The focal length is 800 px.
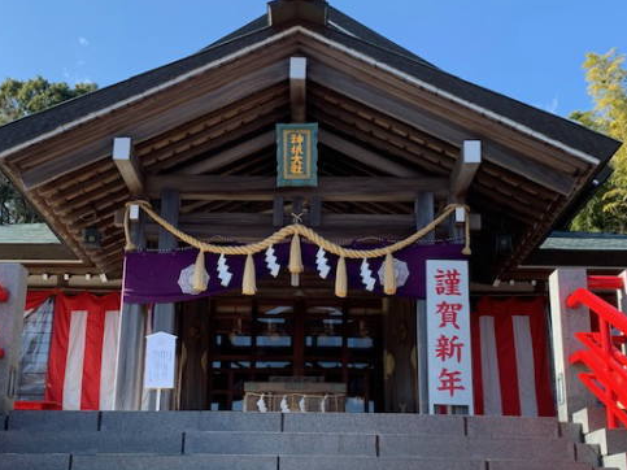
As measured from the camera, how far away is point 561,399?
20.9 ft

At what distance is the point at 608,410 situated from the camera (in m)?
5.71

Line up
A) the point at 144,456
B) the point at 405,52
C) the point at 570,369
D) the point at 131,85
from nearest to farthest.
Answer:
the point at 144,456 → the point at 570,369 → the point at 131,85 → the point at 405,52

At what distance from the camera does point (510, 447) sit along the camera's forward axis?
5.65m

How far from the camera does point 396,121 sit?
8.99 m

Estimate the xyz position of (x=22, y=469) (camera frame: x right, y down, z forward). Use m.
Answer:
(-1.94, 1.57, 5.27)

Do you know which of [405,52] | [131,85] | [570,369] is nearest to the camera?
[570,369]

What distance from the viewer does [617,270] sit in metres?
11.3

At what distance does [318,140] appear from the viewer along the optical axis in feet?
32.2

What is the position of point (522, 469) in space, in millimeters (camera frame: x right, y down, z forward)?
(1390, 1559, 5306)

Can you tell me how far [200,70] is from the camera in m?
8.51

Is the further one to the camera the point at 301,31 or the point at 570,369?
the point at 301,31

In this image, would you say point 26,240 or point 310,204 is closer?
point 310,204

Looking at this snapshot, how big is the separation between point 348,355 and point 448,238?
3.47 metres

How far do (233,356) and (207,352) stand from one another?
16.2 inches

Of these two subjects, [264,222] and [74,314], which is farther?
[74,314]

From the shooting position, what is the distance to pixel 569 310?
6373 millimetres

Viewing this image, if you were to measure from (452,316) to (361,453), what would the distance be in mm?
3312

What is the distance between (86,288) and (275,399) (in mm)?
4442

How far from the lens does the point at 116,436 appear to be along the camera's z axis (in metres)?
5.69

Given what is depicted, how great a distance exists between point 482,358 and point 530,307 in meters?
1.09

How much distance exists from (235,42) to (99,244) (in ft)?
10.9

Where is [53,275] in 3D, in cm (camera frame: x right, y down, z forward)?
(-406, 64, 1238)
